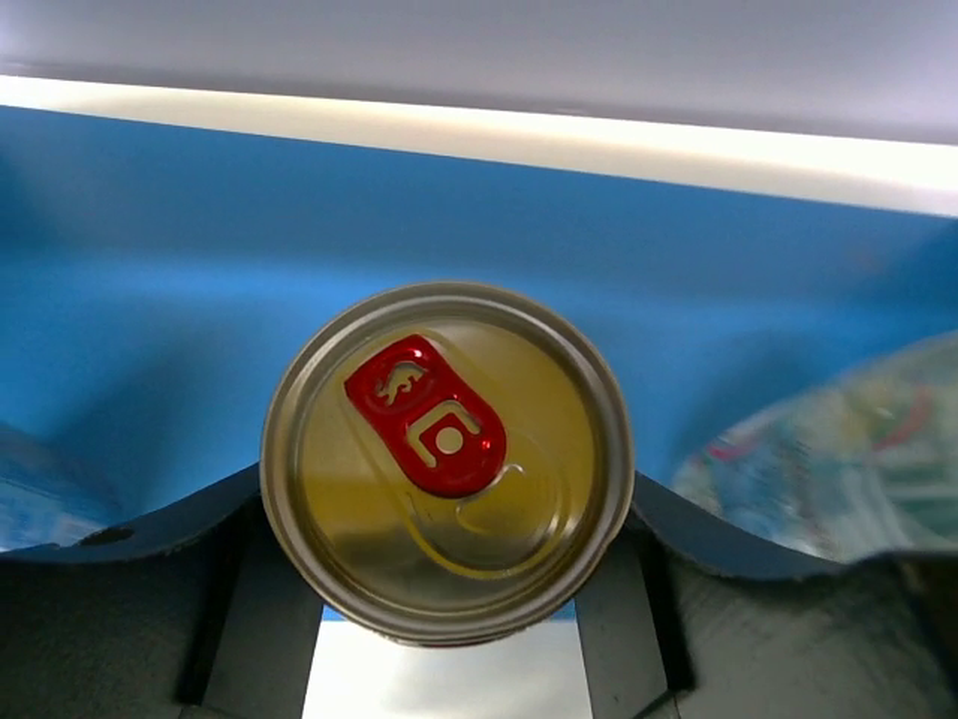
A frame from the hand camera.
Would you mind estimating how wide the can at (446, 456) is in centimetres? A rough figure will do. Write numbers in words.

six centimetres

